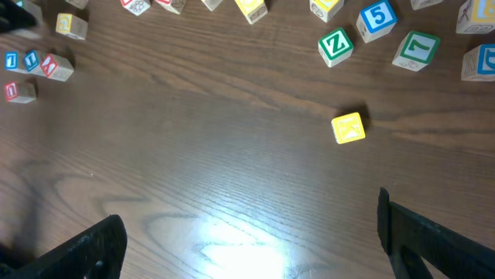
If this photo were rotated 90 degrees clockwise, would the block at (418, 46) end up above or below the cube at (336, 46)? below
If a push sent the block at (418, 46) sliding toward the cube at (336, 46), which direction would it head from the camera's viewpoint, left or right? left
